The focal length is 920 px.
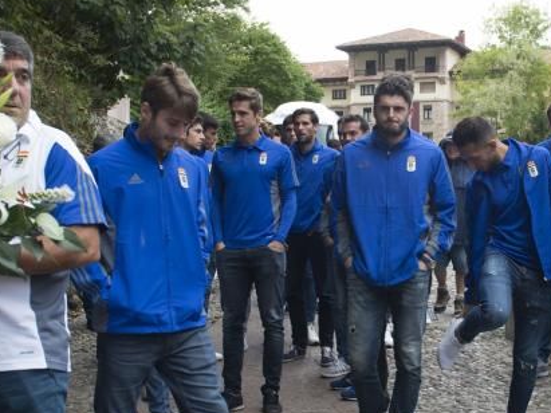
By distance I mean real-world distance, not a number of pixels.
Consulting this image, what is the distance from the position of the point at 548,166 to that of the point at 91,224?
122 inches

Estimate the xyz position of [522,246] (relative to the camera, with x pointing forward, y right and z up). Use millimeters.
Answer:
(5085, 1402, -225)

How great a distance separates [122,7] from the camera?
376 inches

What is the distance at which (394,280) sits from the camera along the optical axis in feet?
16.0

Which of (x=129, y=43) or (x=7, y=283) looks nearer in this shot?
(x=7, y=283)

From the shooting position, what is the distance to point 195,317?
12.8 ft

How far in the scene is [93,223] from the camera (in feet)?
9.68

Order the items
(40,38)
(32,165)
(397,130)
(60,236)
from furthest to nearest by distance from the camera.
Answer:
(40,38), (397,130), (32,165), (60,236)

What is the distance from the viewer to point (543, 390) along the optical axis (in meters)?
6.80

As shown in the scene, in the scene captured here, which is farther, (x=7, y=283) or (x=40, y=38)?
(x=40, y=38)

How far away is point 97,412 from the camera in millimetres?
3971

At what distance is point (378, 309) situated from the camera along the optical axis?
4988 millimetres

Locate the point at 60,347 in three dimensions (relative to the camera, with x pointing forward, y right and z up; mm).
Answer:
(2975, -666, -445)

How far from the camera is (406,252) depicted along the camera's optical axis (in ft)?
16.0

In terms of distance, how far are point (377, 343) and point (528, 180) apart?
1.26 metres

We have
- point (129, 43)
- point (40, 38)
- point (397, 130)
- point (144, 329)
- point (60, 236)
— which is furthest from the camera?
point (129, 43)

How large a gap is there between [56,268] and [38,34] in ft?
22.5

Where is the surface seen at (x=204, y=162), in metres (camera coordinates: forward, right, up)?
(4.56, -0.34, 0.21)

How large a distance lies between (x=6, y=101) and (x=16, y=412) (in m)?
0.89

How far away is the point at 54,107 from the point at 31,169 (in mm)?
6802

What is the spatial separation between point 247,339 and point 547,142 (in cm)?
373

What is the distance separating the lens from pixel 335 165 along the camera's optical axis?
17.3 ft

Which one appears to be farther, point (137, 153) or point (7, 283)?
point (137, 153)
